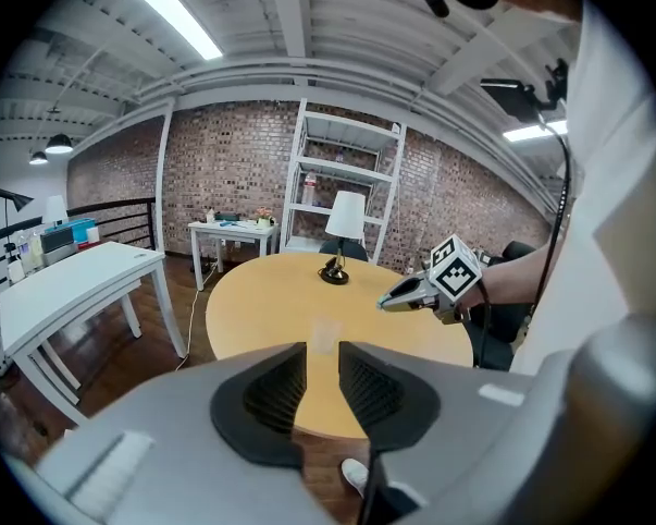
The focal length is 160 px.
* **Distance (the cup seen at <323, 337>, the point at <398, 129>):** 6.0 feet
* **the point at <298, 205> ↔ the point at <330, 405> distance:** 4.8 feet
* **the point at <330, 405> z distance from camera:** 0.8 feet
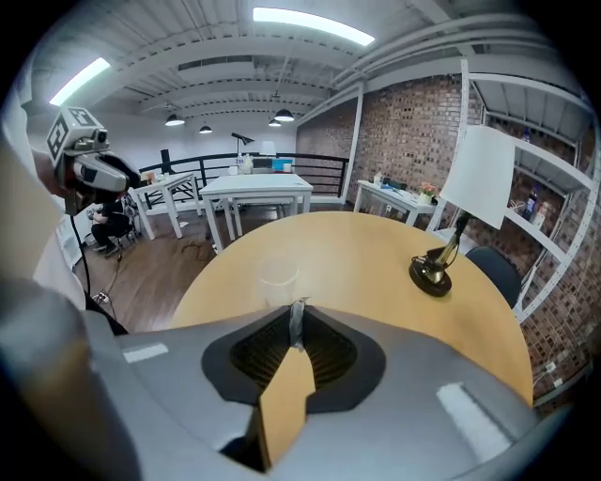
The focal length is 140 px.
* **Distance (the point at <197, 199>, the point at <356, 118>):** 10.7 feet
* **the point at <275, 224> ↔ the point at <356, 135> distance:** 9.4 feet
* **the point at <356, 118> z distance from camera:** 6.9 feet
